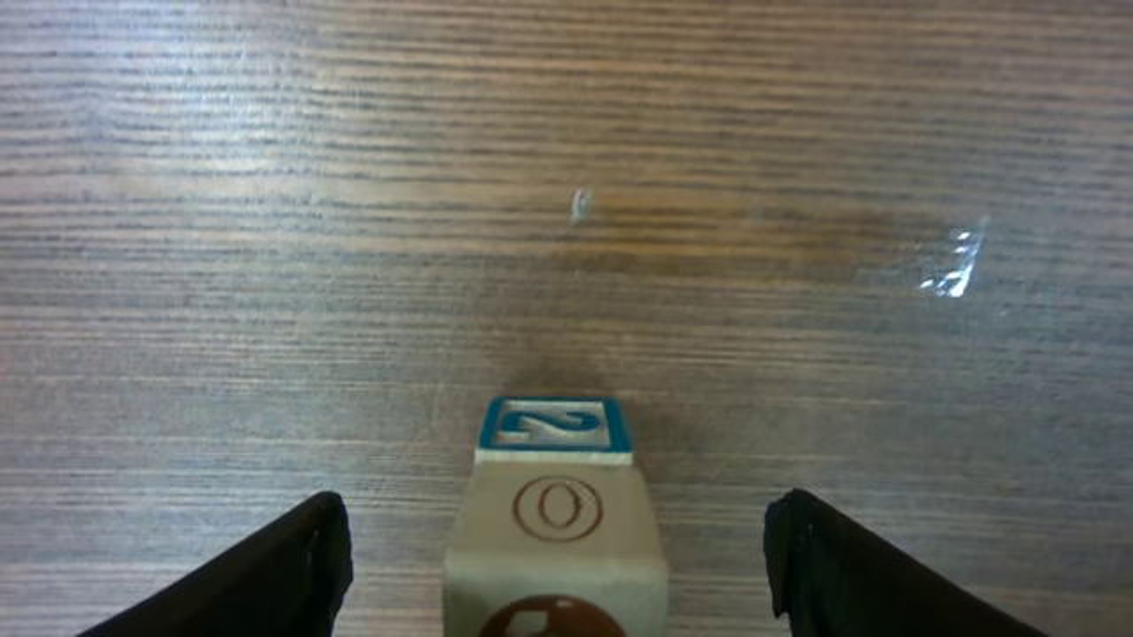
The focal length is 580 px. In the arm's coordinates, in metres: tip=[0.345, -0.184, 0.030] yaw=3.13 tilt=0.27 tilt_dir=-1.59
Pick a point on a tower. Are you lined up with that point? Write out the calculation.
Tower: at (556, 549)
Spot straight below the gripper: (562, 523)
Gap right in the image: about 0.000 m
Gap up in the image: about 0.006 m, ignoring height (the point only appears below the landing spot because of the viewpoint)
Image right, in the arm's axes = (cos(yaw), sin(yaw)) = (cos(3.13), sin(3.13)) = (-1.000, 0.012)
Image up, in the arm's axes = (-sin(yaw), cos(yaw)) = (-0.012, -1.000)
Move = gap right * image right + gap up * image up = 0.000 * (-1.000, 0.012) + 0.006 * (-0.012, -1.000) = (0.000, -0.006) m
Target = tip + move = (0.345, -0.184) + (0.000, -0.006) = (0.345, -0.190) m
Distance to move = sqrt(0.000^2 + (-0.006)^2) = 0.006 m
Lined up (within 0.02 m)? 0.006 < 0.02, so yes
